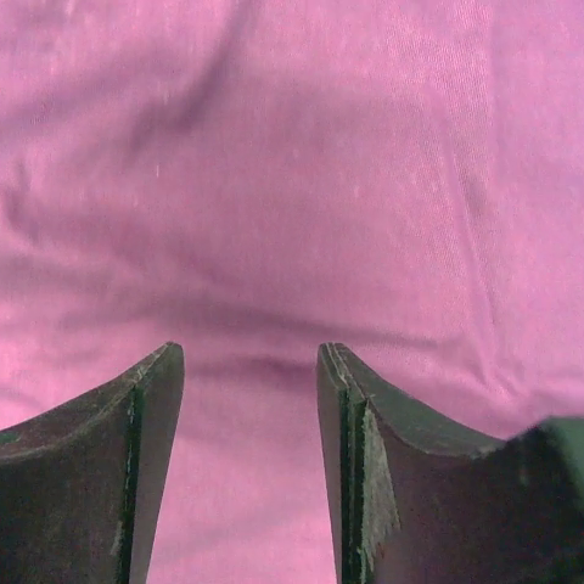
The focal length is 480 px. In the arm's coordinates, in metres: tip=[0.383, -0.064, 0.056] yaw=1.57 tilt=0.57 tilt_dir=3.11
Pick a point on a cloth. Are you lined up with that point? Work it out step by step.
Cloth: at (417, 183)
Going straight down, the gripper lands at: (248, 308)
Gap right in the image ≈ 0.062 m
Gap up in the image ≈ 0.049 m
Image right, in the arm's axes = (cos(yaw), sin(yaw)) = (cos(1.57), sin(1.57)) = (0.001, 1.000)
Image up, in the arm's axes = (-sin(yaw), cos(yaw)) = (-1.000, 0.001)
Move = gap right * image right + gap up * image up = 0.062 * (0.001, 1.000) + 0.049 * (-1.000, 0.001) = (-0.049, 0.062) m
New position = tip + move = (0.383, -0.064) + (-0.049, 0.062) = (0.334, -0.002) m
Length of the move = sqrt((-0.049)^2 + 0.062^2) = 0.079 m
Lined up (within 0.02 m)? 0.079 >= 0.02, so no
